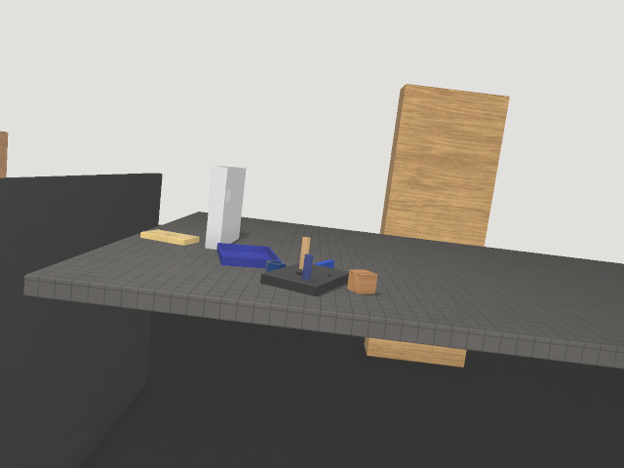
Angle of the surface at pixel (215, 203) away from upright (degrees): 0
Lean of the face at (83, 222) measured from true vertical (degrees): 0
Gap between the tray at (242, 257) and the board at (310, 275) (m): 0.030
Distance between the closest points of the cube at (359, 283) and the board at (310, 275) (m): 0.016
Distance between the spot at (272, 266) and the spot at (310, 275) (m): 0.108
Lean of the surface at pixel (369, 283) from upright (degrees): 0
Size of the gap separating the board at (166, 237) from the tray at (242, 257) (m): 0.071
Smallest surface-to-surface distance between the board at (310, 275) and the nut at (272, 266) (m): 0.008
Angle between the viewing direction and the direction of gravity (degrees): 82
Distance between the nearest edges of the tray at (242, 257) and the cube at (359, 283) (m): 0.146
